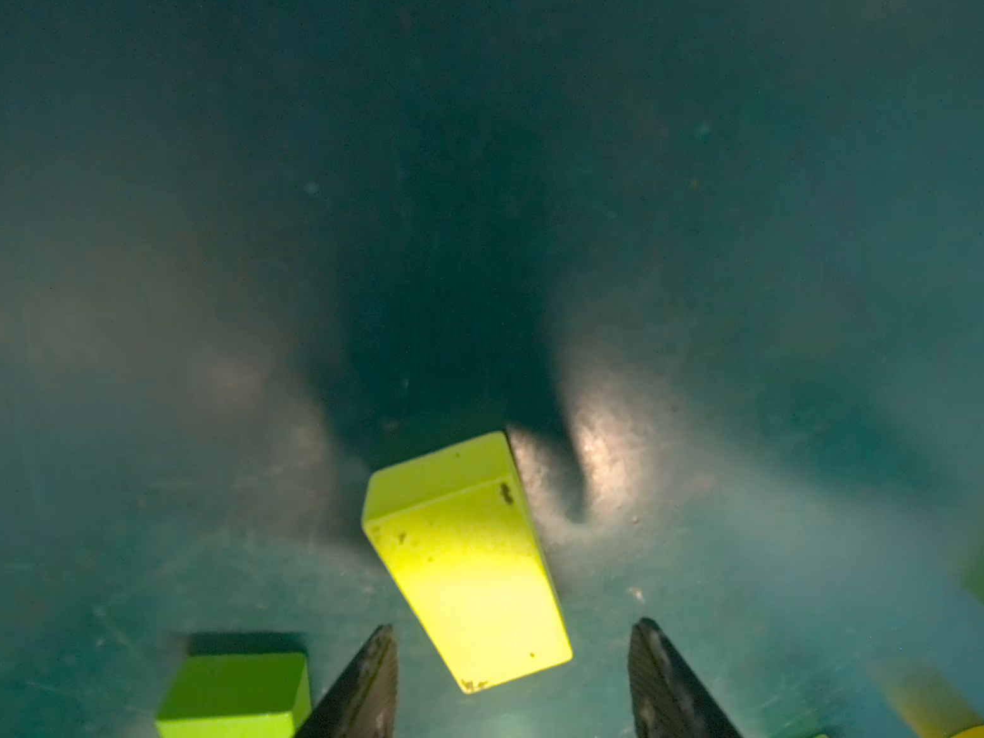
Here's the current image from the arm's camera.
**Question:** If a marble started at the darker green cube at (235, 692) and rolled straight toward the left edge of the photo, would it cross the photo's centre line?
**Answer:** no

**Question:** If you convert top-origin pixel y to y-up coordinates using y' = height - y, which has the smaller y', the scuffed lime-green bar at (469, 564) or the darker green cube at (235, 692)?
**Answer:** the darker green cube

**Question:** Counting everything to the gripper's right as seen by the camera, is the darker green cube at (235, 692) one of the things counted?
**Answer:** no

